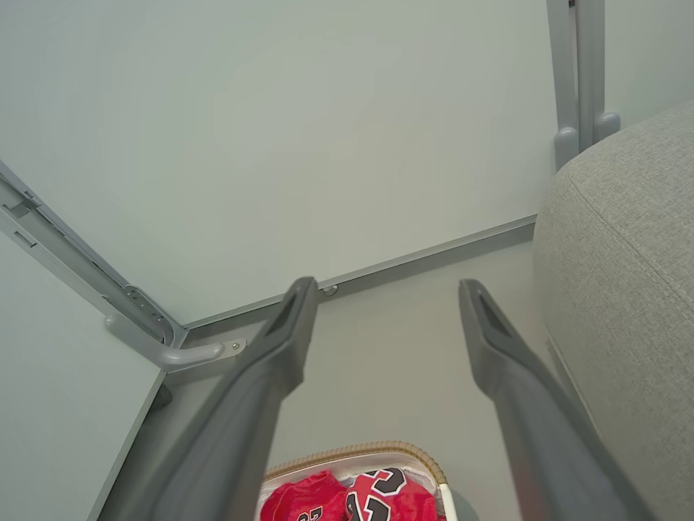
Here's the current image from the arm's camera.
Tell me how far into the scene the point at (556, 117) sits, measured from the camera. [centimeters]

55.9

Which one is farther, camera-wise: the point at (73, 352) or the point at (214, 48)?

point at (73, 352)

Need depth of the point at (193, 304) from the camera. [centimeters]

87.8

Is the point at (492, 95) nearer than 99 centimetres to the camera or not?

yes

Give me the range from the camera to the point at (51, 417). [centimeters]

59.9

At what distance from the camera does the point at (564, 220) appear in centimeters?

32.5

